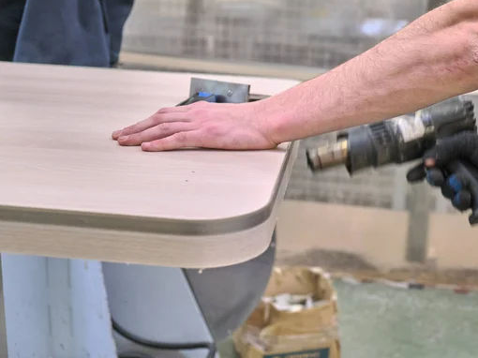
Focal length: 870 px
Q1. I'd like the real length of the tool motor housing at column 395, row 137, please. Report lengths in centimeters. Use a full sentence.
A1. The real-world length of the tool motor housing at column 395, row 137 comes to approximately 22.6 cm.

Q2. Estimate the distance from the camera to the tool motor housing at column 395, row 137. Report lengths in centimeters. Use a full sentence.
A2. The tool motor housing at column 395, row 137 has a depth from the camera of 112.5 cm.

